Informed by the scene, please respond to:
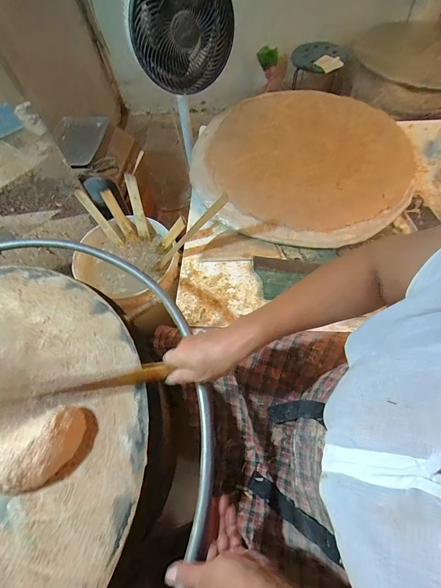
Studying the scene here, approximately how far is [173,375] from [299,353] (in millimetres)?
246

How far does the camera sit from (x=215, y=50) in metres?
0.886

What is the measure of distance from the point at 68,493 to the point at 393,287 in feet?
1.644

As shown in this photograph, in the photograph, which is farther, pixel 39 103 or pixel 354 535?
pixel 39 103

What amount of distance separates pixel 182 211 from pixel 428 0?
61.02 inches

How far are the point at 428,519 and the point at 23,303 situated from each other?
24.53 inches

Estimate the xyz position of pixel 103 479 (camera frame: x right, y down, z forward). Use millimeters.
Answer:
(-160, 254, 392)

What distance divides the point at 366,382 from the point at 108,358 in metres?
0.383

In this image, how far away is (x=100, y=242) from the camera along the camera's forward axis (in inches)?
34.56

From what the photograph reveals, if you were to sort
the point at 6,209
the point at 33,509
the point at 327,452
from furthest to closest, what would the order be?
the point at 6,209 → the point at 33,509 → the point at 327,452

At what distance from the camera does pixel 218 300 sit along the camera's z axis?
73.3 cm

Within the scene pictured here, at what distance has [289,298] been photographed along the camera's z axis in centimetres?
37.1

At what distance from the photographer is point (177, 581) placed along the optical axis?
33.8cm

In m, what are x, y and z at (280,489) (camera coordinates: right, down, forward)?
(0.102, 0.331, 0.484)

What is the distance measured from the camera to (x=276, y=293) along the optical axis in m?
0.715

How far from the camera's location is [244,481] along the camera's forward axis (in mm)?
554

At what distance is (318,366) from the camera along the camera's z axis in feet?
1.697

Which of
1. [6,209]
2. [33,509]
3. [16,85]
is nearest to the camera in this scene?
[33,509]

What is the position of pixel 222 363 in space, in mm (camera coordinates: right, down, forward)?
(2, 90, 374)

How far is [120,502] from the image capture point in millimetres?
382

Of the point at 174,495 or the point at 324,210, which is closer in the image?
the point at 324,210

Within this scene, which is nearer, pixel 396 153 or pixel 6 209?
pixel 6 209

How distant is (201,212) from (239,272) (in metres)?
0.240
